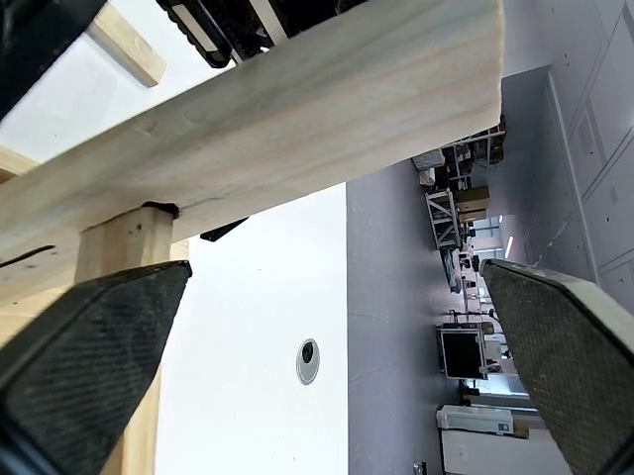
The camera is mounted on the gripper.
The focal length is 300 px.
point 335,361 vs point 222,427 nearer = point 222,427
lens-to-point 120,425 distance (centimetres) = 6.5
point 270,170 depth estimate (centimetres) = 9.2
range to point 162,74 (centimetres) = 25.0
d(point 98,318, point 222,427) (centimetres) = 24.4
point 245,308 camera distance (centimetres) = 29.9
